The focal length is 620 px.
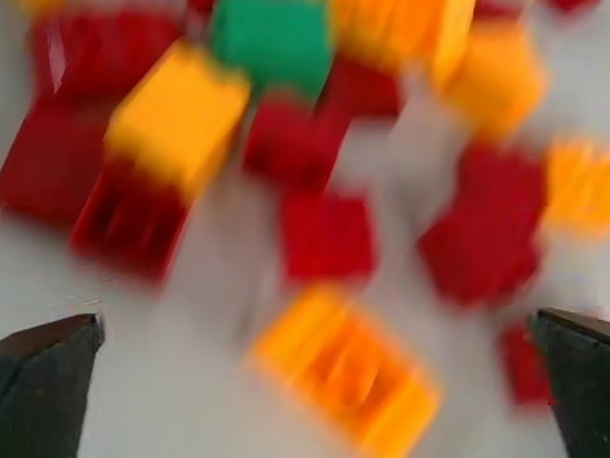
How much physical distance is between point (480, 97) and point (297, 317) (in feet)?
0.374

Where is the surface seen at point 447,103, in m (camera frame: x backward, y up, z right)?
(-0.247, 0.049, 0.056)

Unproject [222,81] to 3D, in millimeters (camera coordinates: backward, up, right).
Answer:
(-198, 46, -26)

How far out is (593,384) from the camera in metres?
0.084

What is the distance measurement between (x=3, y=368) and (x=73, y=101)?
5.73 inches

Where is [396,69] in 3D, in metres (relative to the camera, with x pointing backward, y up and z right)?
(-0.234, 0.059, 0.034)

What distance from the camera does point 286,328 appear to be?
184mm

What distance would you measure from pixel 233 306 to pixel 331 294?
3.3 cm

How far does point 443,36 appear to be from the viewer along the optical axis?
223 millimetres

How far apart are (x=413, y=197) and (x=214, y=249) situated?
7.8 centimetres

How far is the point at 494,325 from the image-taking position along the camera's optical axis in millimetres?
221

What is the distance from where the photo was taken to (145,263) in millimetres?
177

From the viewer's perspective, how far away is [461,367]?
21.4 cm

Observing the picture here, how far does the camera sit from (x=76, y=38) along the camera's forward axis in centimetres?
20.0

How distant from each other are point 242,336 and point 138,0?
0.129 m

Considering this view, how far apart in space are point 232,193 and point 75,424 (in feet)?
0.438

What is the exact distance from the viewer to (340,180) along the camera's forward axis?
0.744 feet

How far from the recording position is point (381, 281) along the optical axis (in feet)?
0.710
